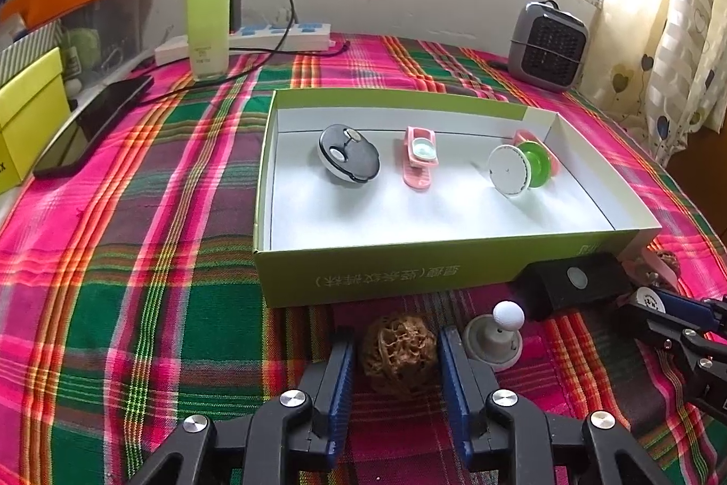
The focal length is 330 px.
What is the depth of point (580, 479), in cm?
5.6
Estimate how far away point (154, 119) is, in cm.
21.4
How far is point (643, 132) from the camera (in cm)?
58.0
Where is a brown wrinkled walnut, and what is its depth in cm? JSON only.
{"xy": [398, 359], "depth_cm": 10.2}
